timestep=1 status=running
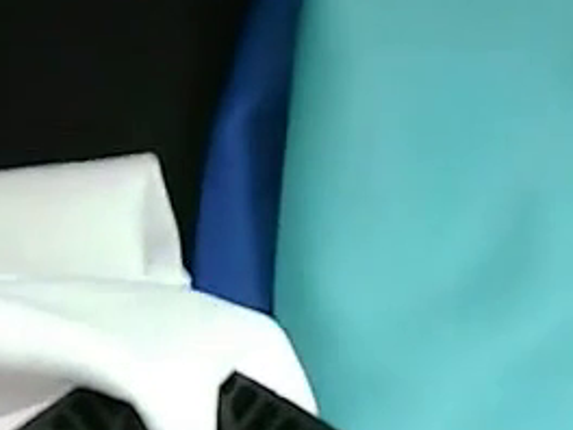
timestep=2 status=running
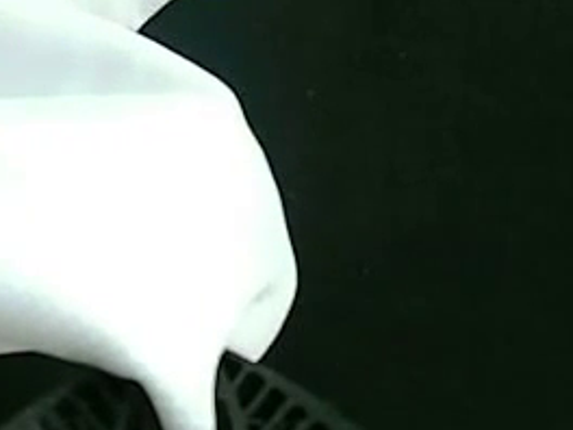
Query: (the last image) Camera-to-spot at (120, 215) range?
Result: The camera is 14.0 cm from the spot at (120, 215).
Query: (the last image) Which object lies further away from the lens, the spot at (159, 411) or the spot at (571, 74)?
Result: The spot at (571, 74) is farther.
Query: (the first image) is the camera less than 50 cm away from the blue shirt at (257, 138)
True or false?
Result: True
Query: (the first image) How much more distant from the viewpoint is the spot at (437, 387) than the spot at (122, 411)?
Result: Approximately 9.8 cm.
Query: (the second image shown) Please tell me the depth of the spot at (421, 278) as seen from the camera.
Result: 25.0 cm, roughly.
